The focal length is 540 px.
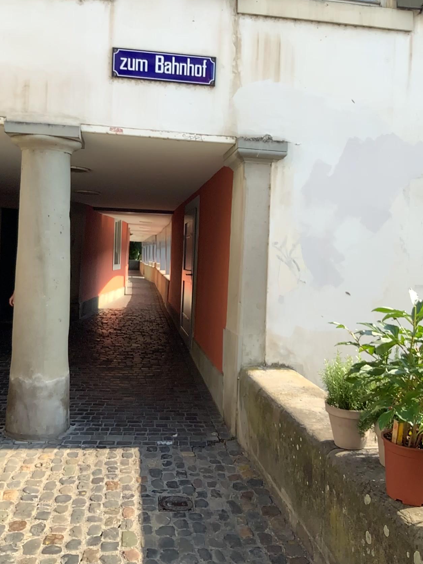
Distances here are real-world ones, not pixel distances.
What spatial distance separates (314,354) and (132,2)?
292cm

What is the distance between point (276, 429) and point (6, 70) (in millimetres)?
3025

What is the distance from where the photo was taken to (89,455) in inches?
144

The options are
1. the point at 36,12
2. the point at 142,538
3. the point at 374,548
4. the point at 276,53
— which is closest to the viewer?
the point at 374,548

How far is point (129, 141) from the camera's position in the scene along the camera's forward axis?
13.5ft

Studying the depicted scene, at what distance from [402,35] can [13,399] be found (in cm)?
407

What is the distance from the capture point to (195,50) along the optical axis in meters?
3.95

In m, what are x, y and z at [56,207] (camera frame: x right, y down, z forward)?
(-1.11, -0.54, 3.88)

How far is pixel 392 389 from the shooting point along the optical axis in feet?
6.40

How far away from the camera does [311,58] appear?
4.09 metres

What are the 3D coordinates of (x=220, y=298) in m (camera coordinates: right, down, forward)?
(0.08, 0.14, 4.81)

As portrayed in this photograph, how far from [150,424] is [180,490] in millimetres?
1141

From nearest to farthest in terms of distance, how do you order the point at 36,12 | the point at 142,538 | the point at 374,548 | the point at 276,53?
the point at 374,548 → the point at 142,538 → the point at 36,12 → the point at 276,53

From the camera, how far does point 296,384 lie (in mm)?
3602

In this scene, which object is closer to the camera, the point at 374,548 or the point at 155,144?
the point at 374,548

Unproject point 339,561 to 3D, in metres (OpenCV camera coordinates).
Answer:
(0.53, 1.15, 2.26)

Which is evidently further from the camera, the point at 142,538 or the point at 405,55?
the point at 405,55

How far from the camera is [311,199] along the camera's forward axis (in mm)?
4146

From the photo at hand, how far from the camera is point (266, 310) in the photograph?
4.12m

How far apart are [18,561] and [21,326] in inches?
70.7

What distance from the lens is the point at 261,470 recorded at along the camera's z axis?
346 cm

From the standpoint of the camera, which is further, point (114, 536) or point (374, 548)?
point (114, 536)

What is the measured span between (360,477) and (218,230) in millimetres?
3129
